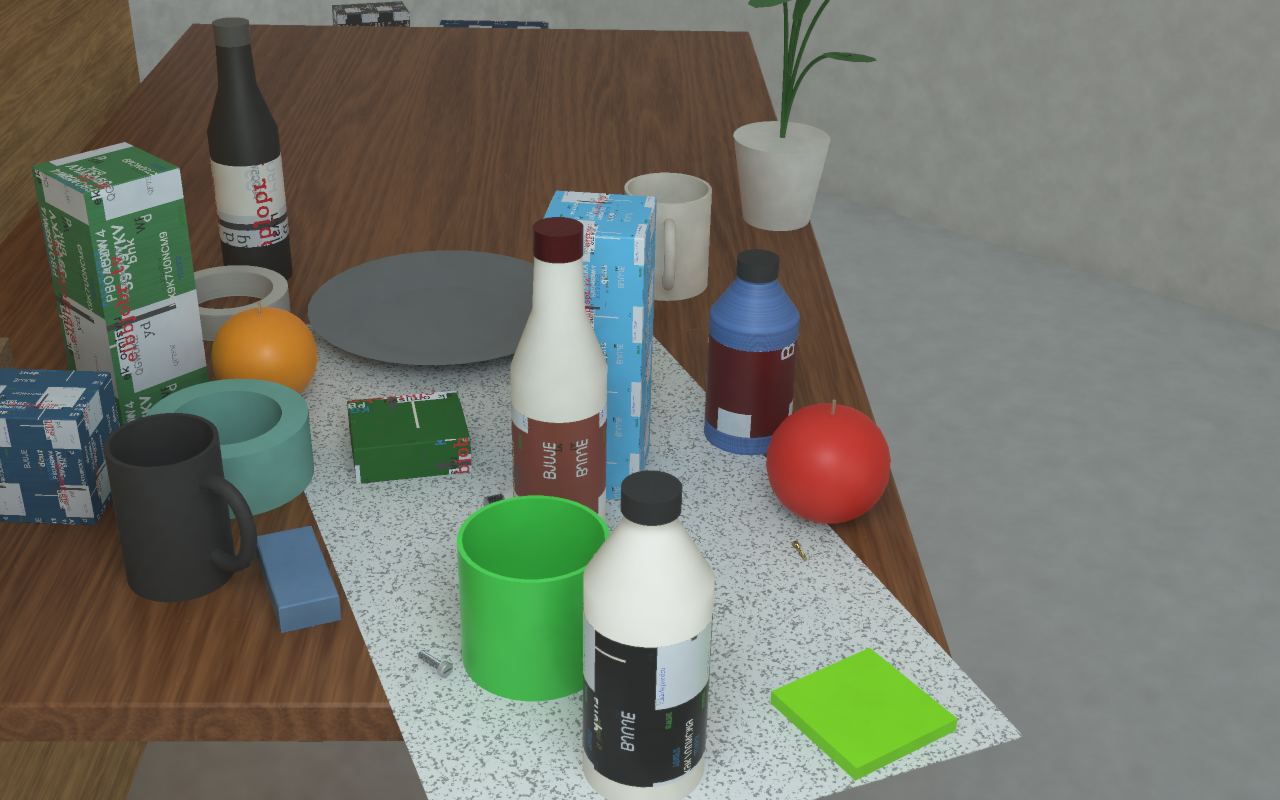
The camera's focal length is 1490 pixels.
Does point (163,790) appear closer to the camera than the box at (408,437) in this picture? Yes or no?
=> no
Does point (1072,114) appear closer to the camera than point (658,295) in this picture? Yes or no?
=> no
Does the bottle at (246,159) appear closer to the camera than point (380,5) in this picture? Yes or no?
=> yes
Does the block at (297,579) appear closer to the camera than point (257,797) in this picture? Yes or no?
=> yes
Does point (1049,354) appear closer to the camera than point (673,253) in this picture? Yes or no?
=> no
The box at (408,437) and the block at (297,579): distance?
=> around 0.16 m
Q: distance between the bottle at (246,159) and point (1072,114)?
=> around 2.74 m
